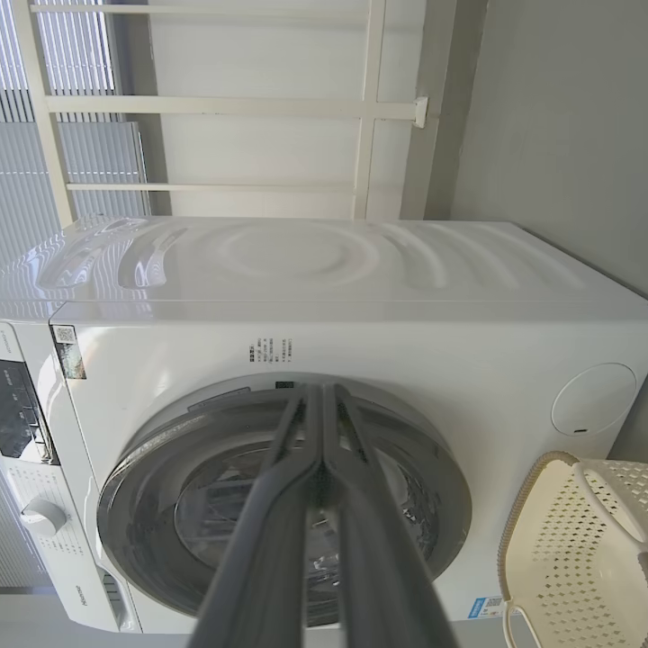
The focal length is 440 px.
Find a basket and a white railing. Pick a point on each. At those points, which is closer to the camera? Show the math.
Basket: at (634, 516), depth ≈ 39.7 cm
White railing: at (363, 109), depth ≈ 109.7 cm
Compare the depths: 39.7 < 109.7
Answer: basket
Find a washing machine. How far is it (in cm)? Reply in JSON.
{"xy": [139, 340], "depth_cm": 44.5}
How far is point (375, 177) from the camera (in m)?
1.225
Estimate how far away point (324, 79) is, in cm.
111.8
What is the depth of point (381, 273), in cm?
55.7
